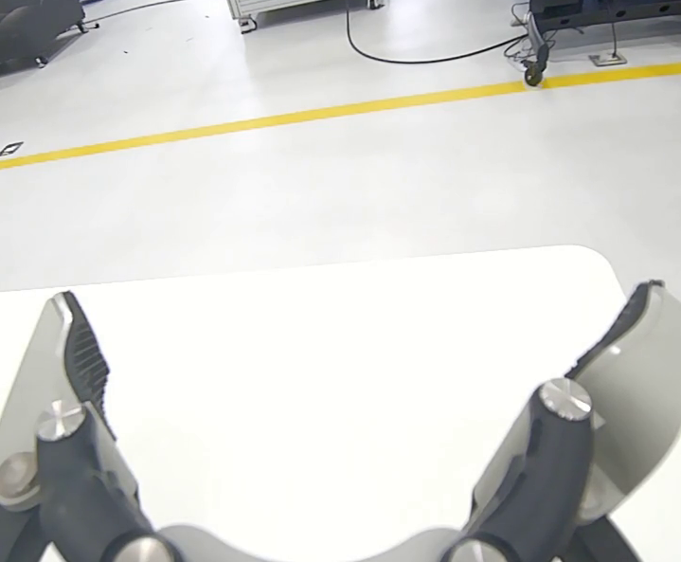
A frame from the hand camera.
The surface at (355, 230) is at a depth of 55.6 inches.
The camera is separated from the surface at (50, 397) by 3.4 inches.
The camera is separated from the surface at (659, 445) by 3.1 inches.
